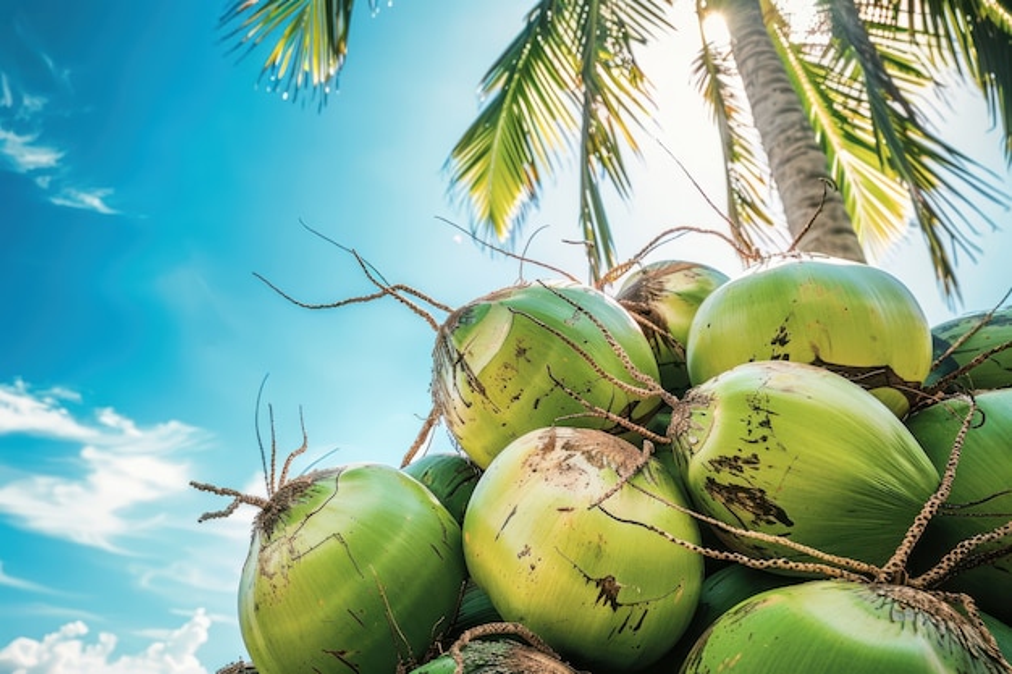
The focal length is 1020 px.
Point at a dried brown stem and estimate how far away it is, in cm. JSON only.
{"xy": [930, 506], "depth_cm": 76.0}
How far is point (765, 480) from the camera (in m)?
0.806
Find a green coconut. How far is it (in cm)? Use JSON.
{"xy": [801, 461], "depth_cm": 80.2}
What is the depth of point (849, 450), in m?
0.802
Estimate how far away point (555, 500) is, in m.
0.831
